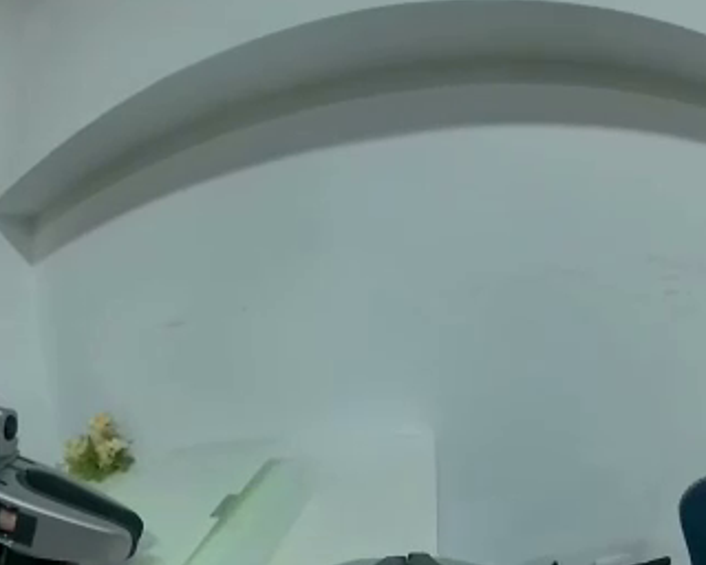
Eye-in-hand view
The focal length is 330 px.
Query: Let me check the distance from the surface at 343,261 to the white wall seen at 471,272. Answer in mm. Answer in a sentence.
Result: The estimated distance from the white wall seen at 471,272 to the surface at 343,261 is 229 mm.
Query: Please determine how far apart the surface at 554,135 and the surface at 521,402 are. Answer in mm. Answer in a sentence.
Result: As the crow flies, the surface at 554,135 to the surface at 521,402 is 507 mm.
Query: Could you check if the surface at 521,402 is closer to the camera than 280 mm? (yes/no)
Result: No
